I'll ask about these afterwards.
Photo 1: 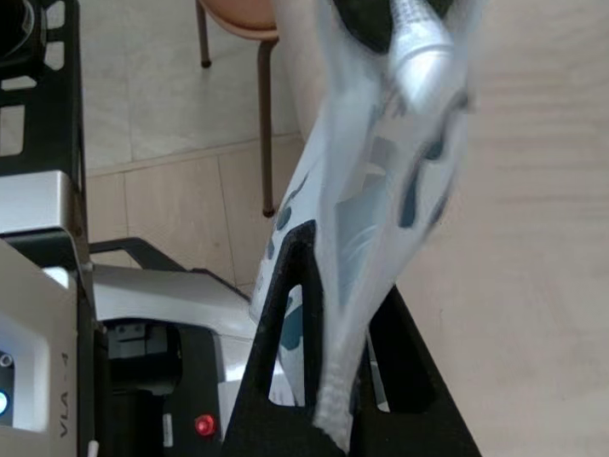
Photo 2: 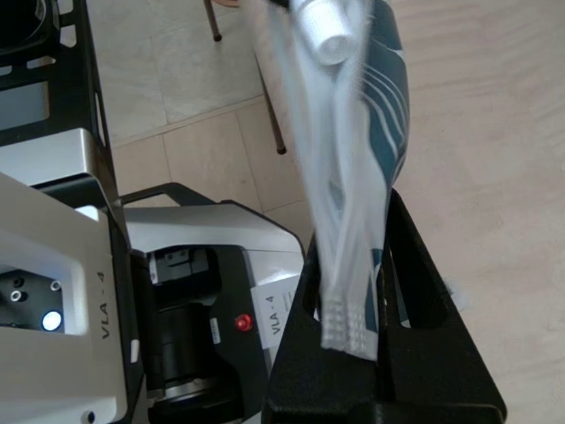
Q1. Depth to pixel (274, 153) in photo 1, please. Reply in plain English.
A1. The picture puts pixel (274, 153) in photo 1 at a depth of 1.159 metres.

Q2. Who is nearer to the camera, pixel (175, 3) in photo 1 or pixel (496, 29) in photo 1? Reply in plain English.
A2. Of pixel (175, 3) in photo 1 and pixel (496, 29) in photo 1, the shallower in depth is pixel (496, 29) in photo 1.

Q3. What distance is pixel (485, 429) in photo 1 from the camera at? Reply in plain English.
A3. The picture puts pixel (485, 429) in photo 1 at a depth of 0.221 metres.

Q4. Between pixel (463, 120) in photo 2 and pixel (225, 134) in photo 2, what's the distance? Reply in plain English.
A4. The real-world distance between pixel (463, 120) in photo 2 and pixel (225, 134) in photo 2 is approximately 0.970 metres.

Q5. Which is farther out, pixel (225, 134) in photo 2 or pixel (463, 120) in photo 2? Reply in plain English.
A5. Comparing pixel (225, 134) in photo 2 with pixel (463, 120) in photo 2, the object at greater depth is pixel (225, 134) in photo 2.

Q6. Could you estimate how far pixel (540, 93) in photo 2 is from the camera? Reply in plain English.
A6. Seen from the camera, pixel (540, 93) in photo 2 lies at a depth of 0.231 metres.

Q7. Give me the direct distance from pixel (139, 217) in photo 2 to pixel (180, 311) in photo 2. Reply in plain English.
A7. The estimated distance from pixel (180, 311) in photo 2 to pixel (139, 217) in photo 2 is 0.191 metres.

